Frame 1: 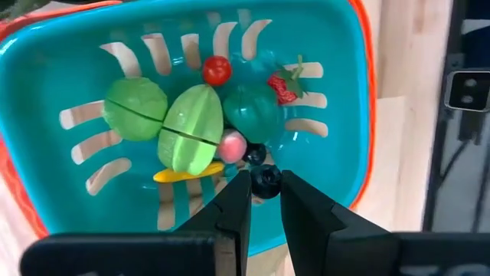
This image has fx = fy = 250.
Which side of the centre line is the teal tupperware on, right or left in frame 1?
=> Left.
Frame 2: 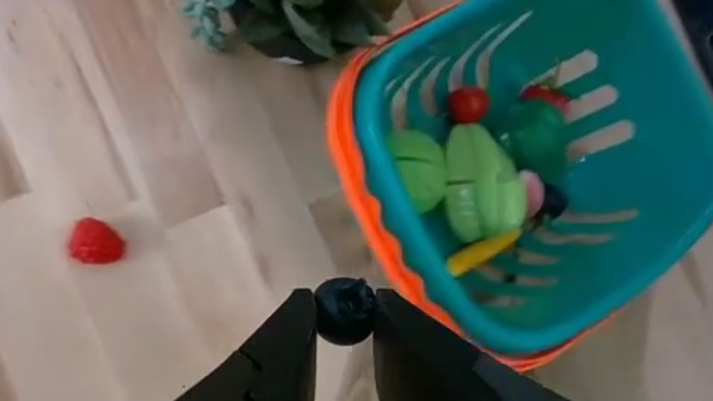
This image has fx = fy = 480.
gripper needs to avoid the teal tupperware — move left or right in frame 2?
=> Left.
